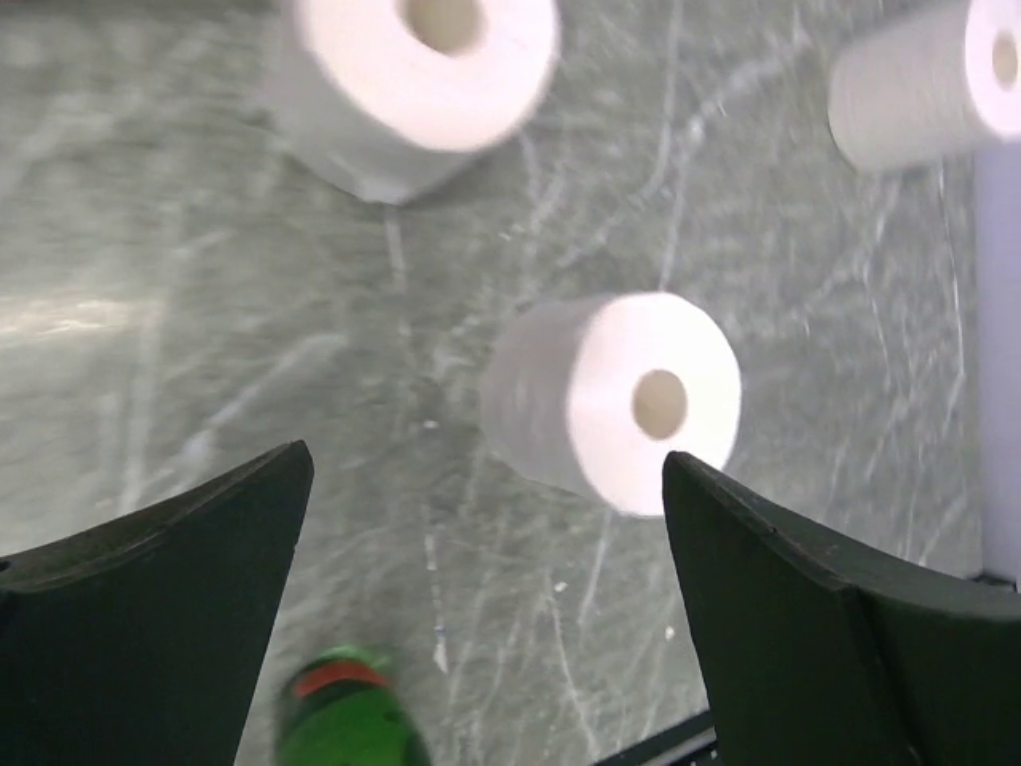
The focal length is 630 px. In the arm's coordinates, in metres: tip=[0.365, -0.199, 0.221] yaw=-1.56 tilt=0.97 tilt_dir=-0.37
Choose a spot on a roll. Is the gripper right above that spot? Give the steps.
Roll: at (603, 383)
Spot straight below the gripper: (313, 416)
Offset right in the picture ≈ 0.113 m
Offset up in the picture ≈ 0.019 m
Picture right, in the arm's axes = (cos(yaw), sin(yaw)) = (cos(-1.56), sin(-1.56)) = (0.011, -1.000)
Picture up, in the arm's axes = (-sin(yaw), cos(yaw)) = (1.000, 0.011)
Move = offset right × picture right + offset up × picture up = 0.113 × (0.011, -1.000) + 0.019 × (1.000, 0.011) = (0.020, -0.113) m
Target = tip + move = (0.365, -0.199) + (0.020, -0.113) = (0.385, -0.312) m
Length of the move = √(0.020² + (-0.113)²) = 0.115 m
Lined up (within 0.02 m)? 0.115 ≥ 0.02, so no
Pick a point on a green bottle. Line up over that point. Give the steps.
Green bottle: at (342, 717)
Spot straight below the gripper: (313, 416)
Offset right in the picture ≈ 0.002 m
Offset up in the picture ≈ -0.134 m
Picture right, in the arm's axes = (cos(yaw), sin(yaw)) = (cos(-1.56), sin(-1.56)) = (0.011, -1.000)
Picture up, in the arm's axes = (-sin(yaw), cos(yaw)) = (1.000, 0.011)
Move = offset right × picture right + offset up × picture up = 0.002 × (0.011, -1.000) + (-0.134) × (1.000, 0.011) = (-0.134, -0.003) m
Target = tip + move = (0.365, -0.199) + (-0.134, -0.003) = (0.231, -0.202) m
Length of the move = √((-0.134)² + (-0.003)²) = 0.134 m
Already lined up (within 0.02 m)? 0.134 ≥ 0.02, so no
